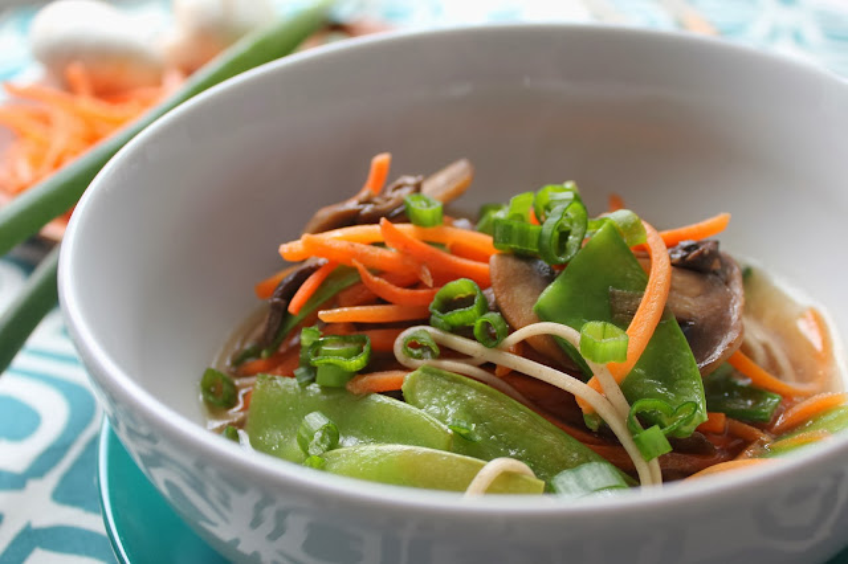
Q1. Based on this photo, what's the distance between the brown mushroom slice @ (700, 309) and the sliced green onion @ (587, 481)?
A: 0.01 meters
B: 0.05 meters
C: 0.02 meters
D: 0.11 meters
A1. B

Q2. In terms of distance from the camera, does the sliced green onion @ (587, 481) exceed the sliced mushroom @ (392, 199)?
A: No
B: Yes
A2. A

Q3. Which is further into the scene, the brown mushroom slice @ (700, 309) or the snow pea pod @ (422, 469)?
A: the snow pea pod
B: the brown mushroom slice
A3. B

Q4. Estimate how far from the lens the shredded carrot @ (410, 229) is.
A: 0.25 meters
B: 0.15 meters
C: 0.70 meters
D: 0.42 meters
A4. A

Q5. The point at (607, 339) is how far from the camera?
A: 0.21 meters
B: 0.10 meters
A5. A

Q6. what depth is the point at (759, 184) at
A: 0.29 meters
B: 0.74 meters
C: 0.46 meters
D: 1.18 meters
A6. A

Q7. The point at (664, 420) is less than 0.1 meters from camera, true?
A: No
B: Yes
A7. A

